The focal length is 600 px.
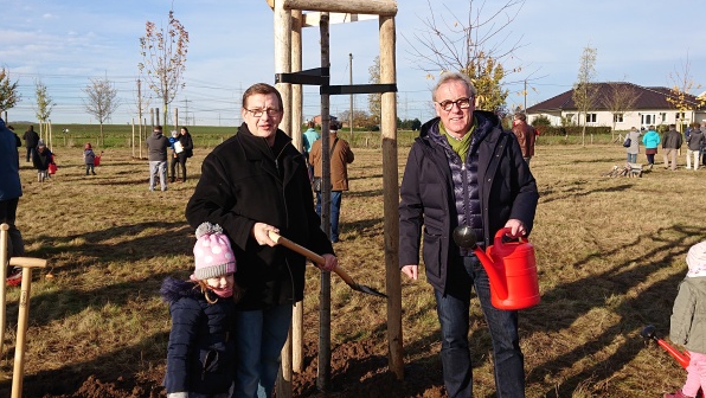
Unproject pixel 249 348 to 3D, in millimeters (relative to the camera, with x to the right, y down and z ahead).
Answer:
(-514, 741, 2963)

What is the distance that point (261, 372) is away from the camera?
3132 mm

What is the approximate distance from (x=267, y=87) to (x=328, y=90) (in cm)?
84

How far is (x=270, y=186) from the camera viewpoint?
9.66 feet

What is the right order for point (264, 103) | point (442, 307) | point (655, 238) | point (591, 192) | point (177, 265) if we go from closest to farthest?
1. point (264, 103)
2. point (442, 307)
3. point (177, 265)
4. point (655, 238)
5. point (591, 192)

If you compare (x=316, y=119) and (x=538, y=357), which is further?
(x=316, y=119)

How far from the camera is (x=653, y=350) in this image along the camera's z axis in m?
4.94

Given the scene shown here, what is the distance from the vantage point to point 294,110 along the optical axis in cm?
362

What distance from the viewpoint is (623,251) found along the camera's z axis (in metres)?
8.49

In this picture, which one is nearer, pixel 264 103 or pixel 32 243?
pixel 264 103

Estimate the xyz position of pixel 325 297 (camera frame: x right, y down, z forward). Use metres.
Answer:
(-0.18, 0.64, 3.88)

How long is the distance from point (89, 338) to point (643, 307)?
17.2 ft

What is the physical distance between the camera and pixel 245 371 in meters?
2.95

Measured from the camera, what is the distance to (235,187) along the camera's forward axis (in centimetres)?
291

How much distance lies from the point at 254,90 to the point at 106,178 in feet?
54.9

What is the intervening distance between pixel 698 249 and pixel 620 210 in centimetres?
887

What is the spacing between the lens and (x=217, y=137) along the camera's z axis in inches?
1713

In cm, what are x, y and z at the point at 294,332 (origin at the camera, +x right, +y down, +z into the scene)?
(-39, 88, 395)

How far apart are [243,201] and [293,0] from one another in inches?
50.0

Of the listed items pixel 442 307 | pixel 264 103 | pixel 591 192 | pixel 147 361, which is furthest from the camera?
pixel 591 192

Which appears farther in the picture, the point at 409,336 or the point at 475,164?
the point at 409,336

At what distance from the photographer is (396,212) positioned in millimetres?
3930

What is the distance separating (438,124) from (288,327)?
1.41 meters
